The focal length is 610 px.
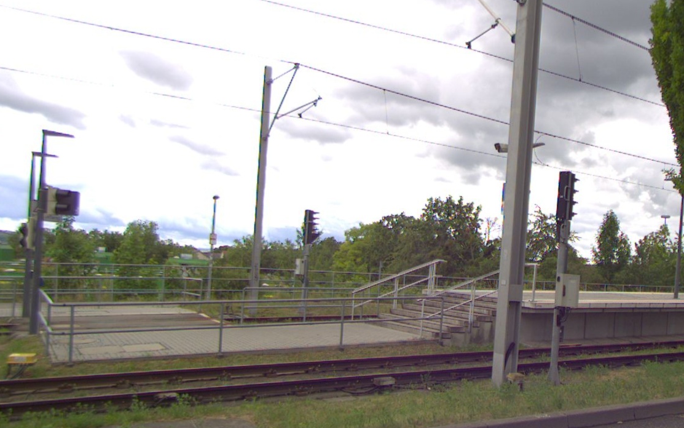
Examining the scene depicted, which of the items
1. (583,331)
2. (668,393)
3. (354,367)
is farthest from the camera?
(583,331)

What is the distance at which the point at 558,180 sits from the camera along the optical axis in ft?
30.3

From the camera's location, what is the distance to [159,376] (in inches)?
349

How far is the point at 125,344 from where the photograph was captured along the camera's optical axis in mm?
11754

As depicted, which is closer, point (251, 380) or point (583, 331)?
point (251, 380)

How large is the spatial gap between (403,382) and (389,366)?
4.93ft

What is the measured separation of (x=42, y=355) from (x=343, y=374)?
16.9 feet

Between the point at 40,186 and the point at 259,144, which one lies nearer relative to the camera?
the point at 40,186

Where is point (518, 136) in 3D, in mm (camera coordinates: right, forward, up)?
(2801, 9409, 1194)

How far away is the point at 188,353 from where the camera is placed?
37.3ft

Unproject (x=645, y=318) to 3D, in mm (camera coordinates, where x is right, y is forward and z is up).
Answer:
(8999, 16667, -2947)

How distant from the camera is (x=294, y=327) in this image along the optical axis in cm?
1434

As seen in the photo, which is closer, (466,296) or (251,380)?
(251,380)

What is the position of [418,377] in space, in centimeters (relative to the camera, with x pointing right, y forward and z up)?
(128, 994, -263)

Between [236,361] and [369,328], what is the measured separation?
389cm

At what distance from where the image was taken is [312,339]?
40.9ft

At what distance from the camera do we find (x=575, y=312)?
50.9 feet

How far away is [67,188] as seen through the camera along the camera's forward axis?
1406cm

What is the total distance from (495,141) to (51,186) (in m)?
9.25

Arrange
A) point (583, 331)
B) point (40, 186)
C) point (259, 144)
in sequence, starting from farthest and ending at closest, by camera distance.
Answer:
1. point (259, 144)
2. point (583, 331)
3. point (40, 186)

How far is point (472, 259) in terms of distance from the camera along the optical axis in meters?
67.8

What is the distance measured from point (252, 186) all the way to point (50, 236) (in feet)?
33.8

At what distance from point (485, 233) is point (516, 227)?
6097 cm
